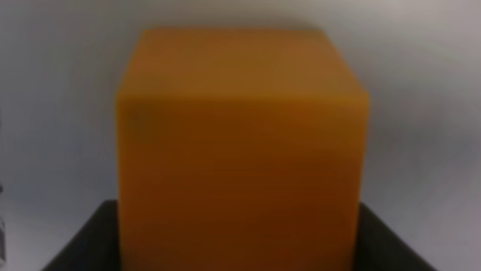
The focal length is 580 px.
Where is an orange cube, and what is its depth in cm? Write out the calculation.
Position in the image: (238, 174)
Opposite edges: (118, 164), (361, 169)
Apparent span = √((361 - 118)² + (169 - 164)²) = 243 px
Physical span ≈ 4.0 cm
Depth = focal length · physical span / apparent span = 580 · 4.0 / 243 = 9.5 cm
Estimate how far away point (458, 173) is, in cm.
15.1
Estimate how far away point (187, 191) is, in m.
0.097
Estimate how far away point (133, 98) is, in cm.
9.2
